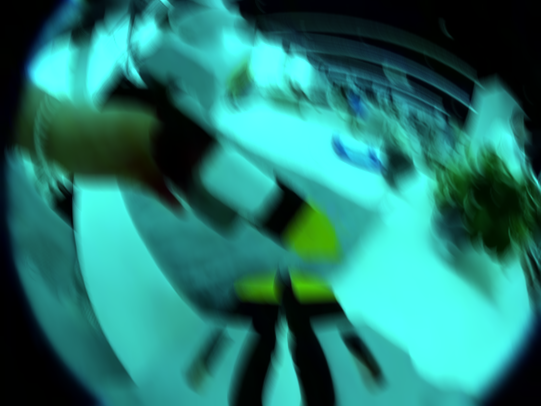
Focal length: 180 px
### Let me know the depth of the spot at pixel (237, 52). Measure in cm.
8

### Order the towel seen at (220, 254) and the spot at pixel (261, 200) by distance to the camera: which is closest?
spot at pixel (261, 200)

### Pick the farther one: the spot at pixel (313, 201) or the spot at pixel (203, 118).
spot at pixel (313, 201)

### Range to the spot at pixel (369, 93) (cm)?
459

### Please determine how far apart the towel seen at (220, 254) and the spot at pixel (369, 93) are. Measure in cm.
633

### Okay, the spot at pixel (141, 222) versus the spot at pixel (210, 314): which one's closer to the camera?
spot at pixel (210, 314)

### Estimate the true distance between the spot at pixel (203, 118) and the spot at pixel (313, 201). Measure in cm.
27

